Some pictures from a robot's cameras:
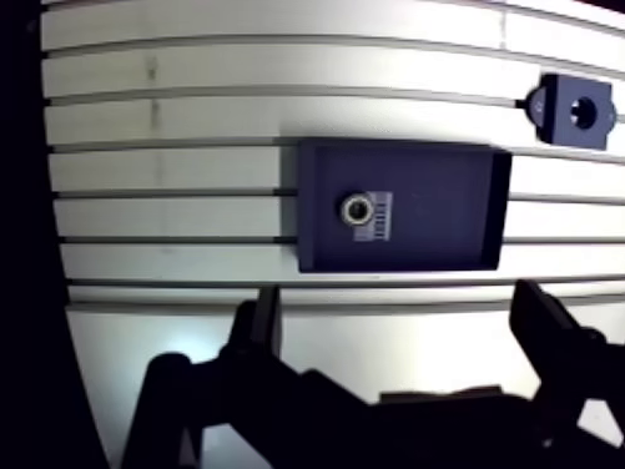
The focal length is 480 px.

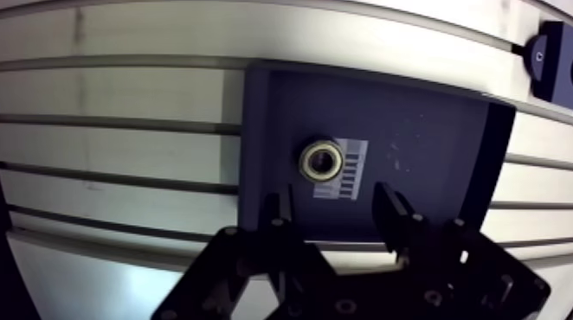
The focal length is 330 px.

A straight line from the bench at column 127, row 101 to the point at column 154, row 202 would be 89 mm long.
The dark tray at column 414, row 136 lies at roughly 247 mm from the camera.
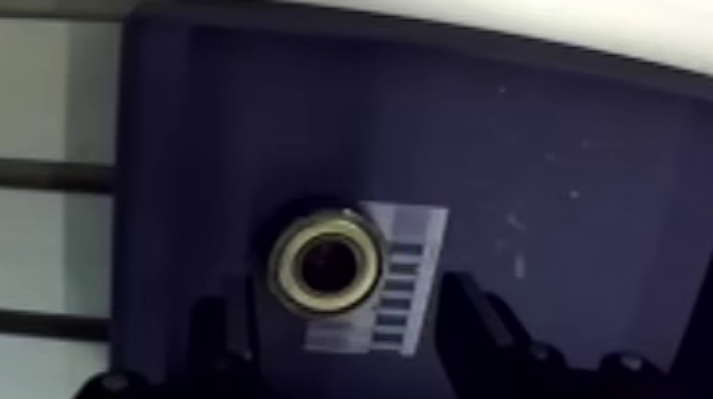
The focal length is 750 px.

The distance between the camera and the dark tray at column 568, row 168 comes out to 222 mm.
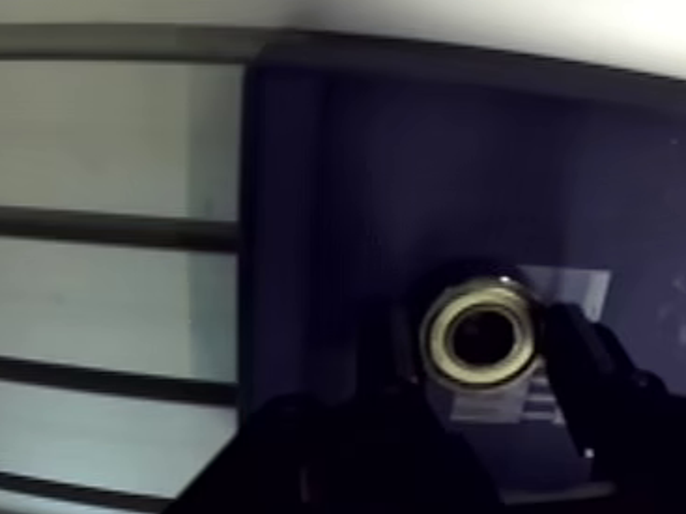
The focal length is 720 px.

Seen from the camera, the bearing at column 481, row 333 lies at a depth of 178 mm.
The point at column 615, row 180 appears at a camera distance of 169 mm.
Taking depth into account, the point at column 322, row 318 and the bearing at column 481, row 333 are 41 mm apart.
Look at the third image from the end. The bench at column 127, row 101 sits 233 mm from the camera.
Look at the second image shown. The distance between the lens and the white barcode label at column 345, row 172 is 255 mm.
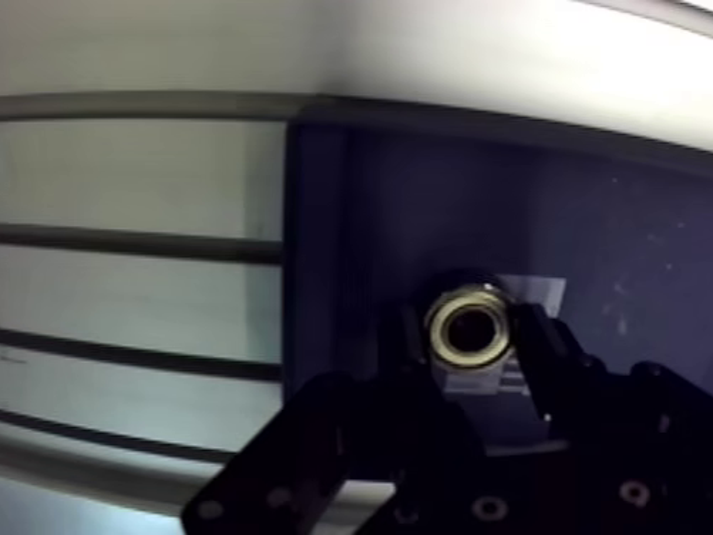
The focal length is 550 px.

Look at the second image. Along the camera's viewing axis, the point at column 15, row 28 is 201 mm out.
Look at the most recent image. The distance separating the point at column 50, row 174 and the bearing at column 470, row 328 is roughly 159 mm.
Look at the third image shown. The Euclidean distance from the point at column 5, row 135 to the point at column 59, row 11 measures 39 mm.
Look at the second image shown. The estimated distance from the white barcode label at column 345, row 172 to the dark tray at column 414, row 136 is 62 mm.
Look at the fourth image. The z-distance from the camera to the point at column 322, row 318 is 185 mm.
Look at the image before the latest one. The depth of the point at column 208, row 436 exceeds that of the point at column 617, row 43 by 52 mm.
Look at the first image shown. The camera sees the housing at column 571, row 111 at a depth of 454 mm.
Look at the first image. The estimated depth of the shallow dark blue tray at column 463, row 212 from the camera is 479 mm.
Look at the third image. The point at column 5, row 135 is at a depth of 192 mm.
